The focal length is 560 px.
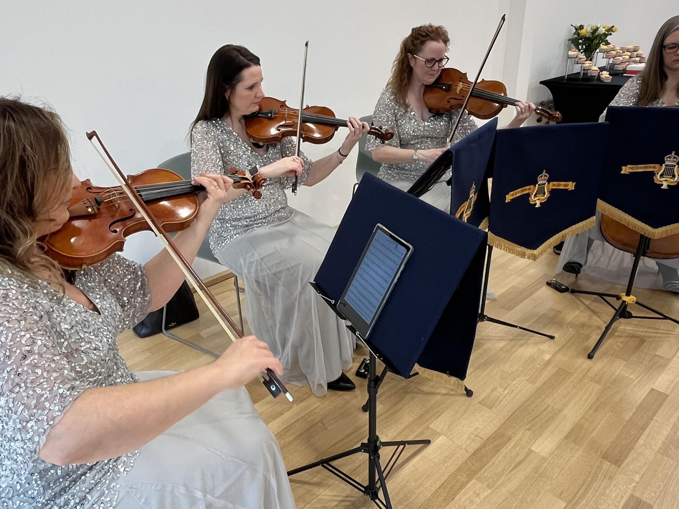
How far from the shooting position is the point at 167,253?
1.36 metres

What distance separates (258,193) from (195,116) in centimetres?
94

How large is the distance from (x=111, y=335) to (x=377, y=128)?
1.50 meters

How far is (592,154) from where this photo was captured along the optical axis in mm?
1991

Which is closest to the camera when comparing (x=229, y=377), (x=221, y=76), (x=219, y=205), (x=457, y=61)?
(x=229, y=377)

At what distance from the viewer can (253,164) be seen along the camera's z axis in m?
2.03

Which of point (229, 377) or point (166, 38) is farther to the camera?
point (166, 38)

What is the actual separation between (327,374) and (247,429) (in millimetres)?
882

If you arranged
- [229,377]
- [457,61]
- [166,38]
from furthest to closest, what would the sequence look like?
[457,61]
[166,38]
[229,377]

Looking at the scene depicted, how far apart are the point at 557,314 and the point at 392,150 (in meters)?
1.08

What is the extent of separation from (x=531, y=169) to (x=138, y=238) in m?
1.68

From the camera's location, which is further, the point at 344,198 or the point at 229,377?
the point at 344,198

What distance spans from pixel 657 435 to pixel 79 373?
177 cm

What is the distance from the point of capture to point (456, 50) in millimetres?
3615

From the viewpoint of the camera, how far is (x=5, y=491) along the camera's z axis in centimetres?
102

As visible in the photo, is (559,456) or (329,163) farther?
(329,163)

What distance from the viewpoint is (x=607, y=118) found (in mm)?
2042

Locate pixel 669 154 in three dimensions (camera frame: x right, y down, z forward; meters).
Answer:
(1.25, -0.38, 2.00)

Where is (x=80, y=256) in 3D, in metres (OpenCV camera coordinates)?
(-0.53, 0.00, 1.20)

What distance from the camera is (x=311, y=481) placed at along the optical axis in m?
1.73

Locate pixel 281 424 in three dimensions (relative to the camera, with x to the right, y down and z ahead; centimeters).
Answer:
(-20, 59, 196)

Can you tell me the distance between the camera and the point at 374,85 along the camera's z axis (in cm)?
321

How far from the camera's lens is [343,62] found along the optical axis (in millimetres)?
2978
